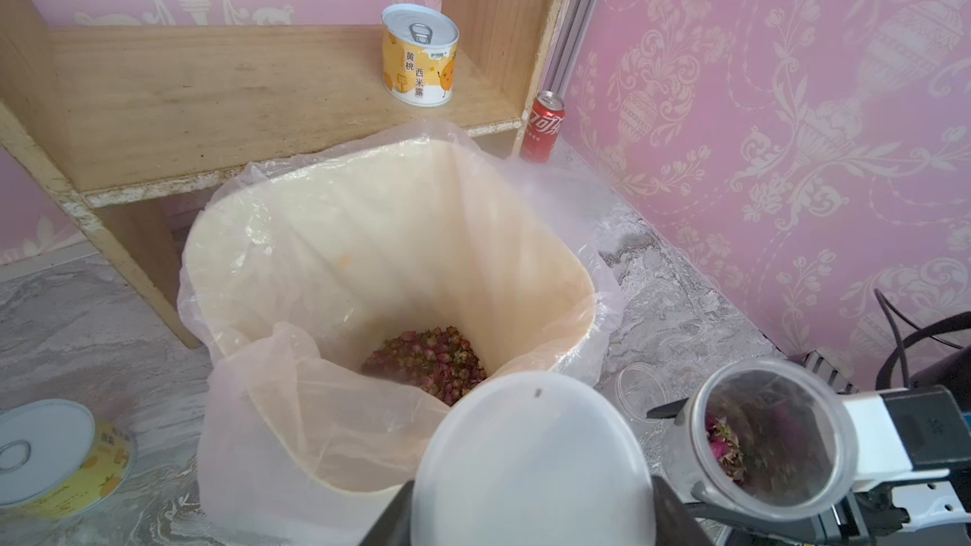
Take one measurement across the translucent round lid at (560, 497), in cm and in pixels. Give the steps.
Real size ≈ 5.3 cm
Opposite edges: (413, 497), (652, 497)
Size in pixels = 652 − 413 = 239 px
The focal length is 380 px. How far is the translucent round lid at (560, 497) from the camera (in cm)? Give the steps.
Depth = focal length × real size ÷ size in pixels = 380 × 5.3 ÷ 239 = 8.4 cm
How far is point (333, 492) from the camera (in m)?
0.166
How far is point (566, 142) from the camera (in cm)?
83.8
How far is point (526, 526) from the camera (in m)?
0.080
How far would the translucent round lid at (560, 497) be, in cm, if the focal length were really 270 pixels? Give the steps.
Depth = focal length × real size ÷ size in pixels = 270 × 5.3 ÷ 239 = 6.0 cm
